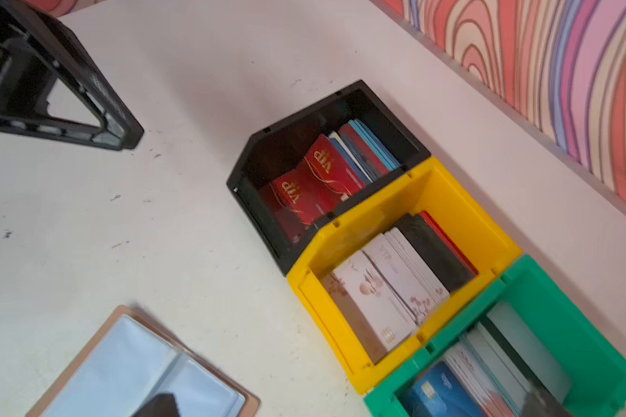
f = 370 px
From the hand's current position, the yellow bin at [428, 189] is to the right.
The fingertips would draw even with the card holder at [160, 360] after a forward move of one hundred seventy-four millimetres.
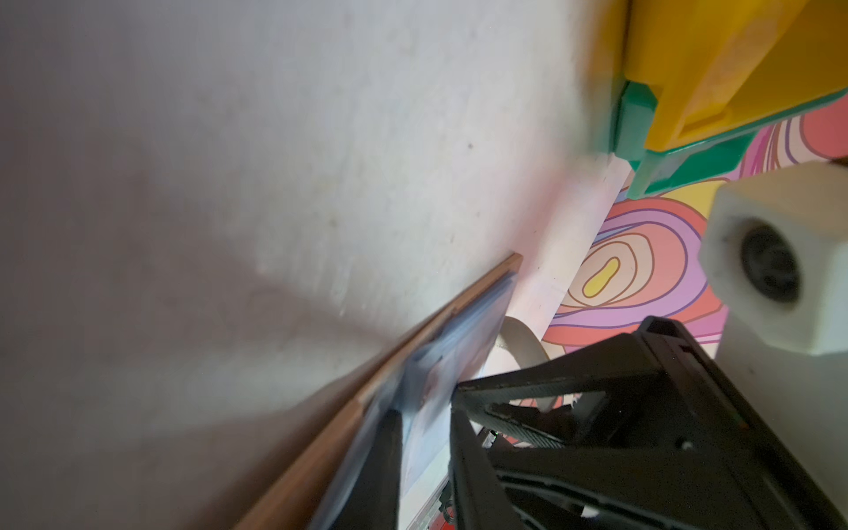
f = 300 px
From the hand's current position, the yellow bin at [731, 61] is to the right.
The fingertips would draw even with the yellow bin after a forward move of forty-four millimetres.
